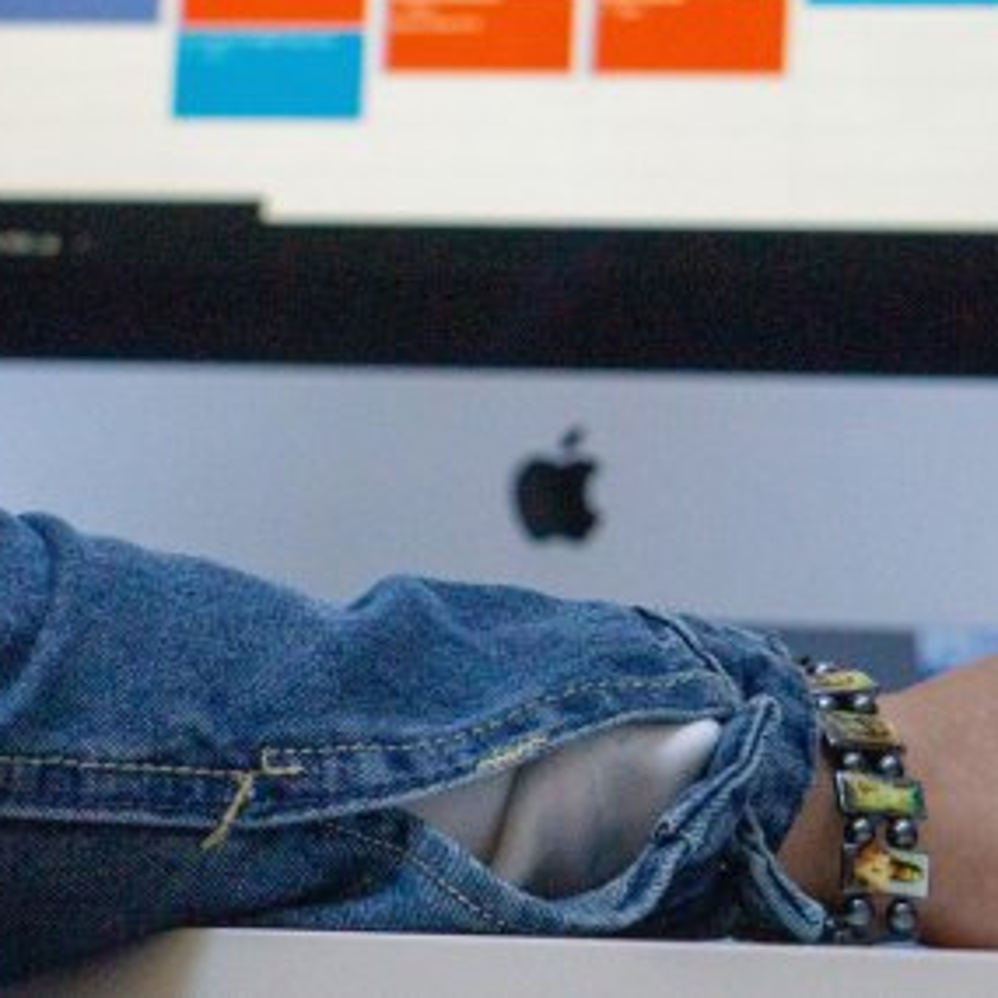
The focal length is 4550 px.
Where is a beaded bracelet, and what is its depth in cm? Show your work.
Pixel: (870, 810)
Opposite edges: (845, 670), (894, 940)
Size in the image = sqrt((894 - 845)^2 + (940 - 670)^2) = 274 px
Physical size ≈ 6.0 cm
Depth = focal length * physical size / size in the image = 4550 * 6.0 / 274 = 99.6 cm
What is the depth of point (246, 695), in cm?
95.5
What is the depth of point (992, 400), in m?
1.337
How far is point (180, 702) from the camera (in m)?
0.949
